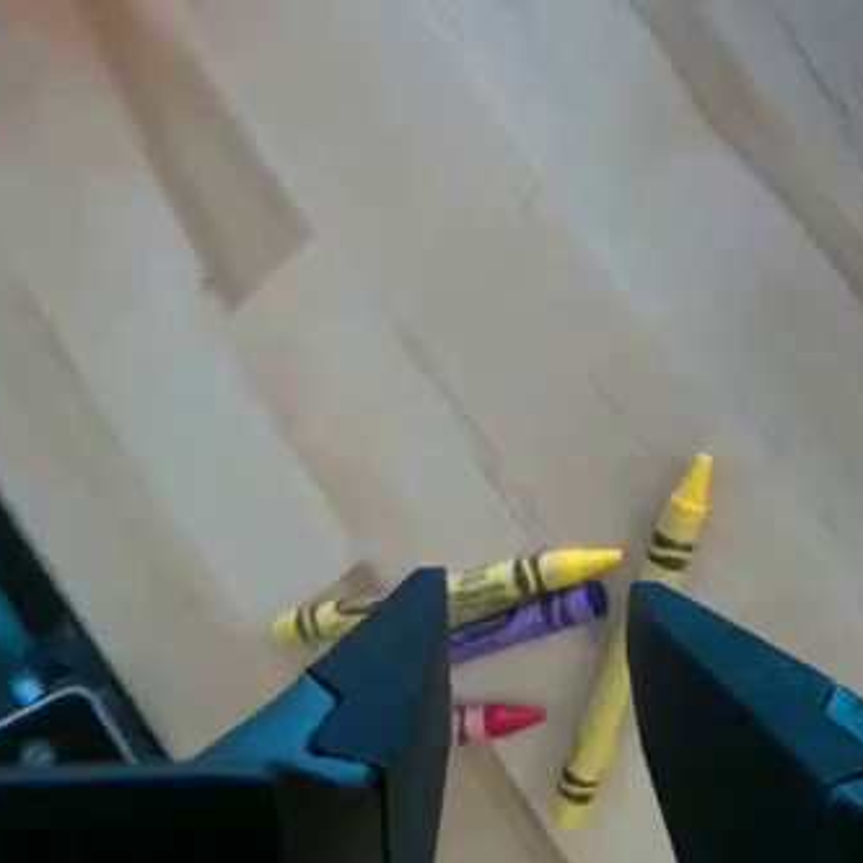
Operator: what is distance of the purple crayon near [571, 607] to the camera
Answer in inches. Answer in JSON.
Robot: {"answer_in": 7.3}
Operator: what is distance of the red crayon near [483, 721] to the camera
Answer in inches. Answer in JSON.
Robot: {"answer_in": 7.9}
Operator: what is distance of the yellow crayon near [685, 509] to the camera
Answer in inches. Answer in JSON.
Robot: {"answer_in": 6.9}
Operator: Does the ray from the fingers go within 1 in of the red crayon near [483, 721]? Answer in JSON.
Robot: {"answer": false}
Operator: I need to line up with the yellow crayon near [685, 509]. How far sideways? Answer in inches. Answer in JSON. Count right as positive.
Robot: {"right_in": 1.3}
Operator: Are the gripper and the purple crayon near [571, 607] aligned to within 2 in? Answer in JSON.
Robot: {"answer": true}
